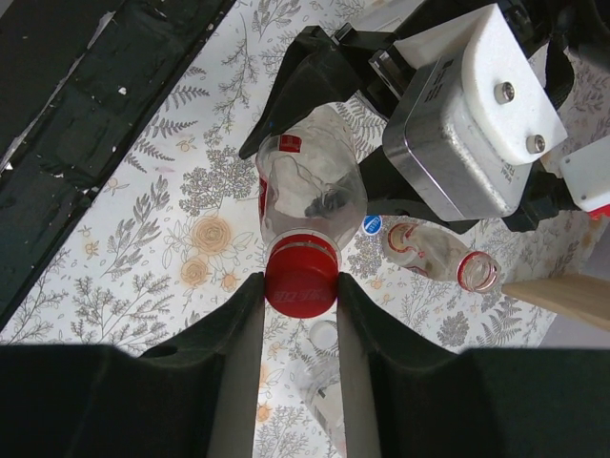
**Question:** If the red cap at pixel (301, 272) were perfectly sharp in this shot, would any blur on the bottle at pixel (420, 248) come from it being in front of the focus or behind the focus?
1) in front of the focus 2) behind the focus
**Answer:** 2

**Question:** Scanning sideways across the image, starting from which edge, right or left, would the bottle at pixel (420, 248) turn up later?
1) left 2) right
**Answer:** 1

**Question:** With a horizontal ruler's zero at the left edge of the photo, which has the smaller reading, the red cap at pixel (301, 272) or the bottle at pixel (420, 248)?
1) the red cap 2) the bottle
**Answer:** 1

